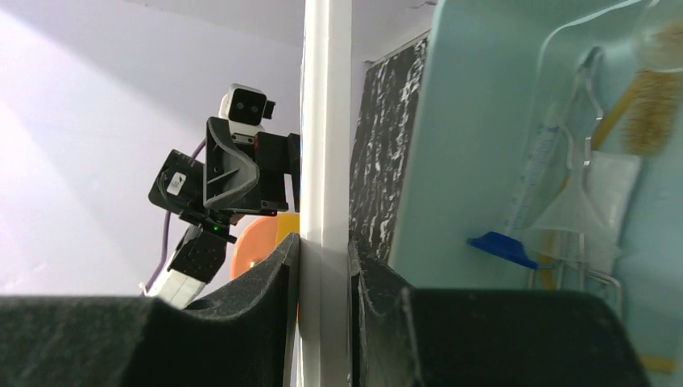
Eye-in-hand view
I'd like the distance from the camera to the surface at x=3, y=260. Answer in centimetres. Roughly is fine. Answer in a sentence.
The surface at x=3, y=260 has a depth from the camera of 76 centimetres.
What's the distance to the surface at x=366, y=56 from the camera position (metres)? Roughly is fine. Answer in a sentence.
Relative to the camera, the surface at x=366, y=56 sits at a depth of 0.81 metres.
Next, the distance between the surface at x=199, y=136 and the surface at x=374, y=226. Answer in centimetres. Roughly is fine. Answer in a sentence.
The direct distance between the surface at x=199, y=136 and the surface at x=374, y=226 works out to 47 centimetres.
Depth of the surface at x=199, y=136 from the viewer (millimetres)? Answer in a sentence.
Seen from the camera, the surface at x=199, y=136 lies at a depth of 829 millimetres.
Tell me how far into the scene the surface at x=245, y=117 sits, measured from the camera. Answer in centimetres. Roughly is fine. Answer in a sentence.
The distance from the camera to the surface at x=245, y=117 is 43 centimetres.
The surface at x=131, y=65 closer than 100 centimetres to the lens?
Yes
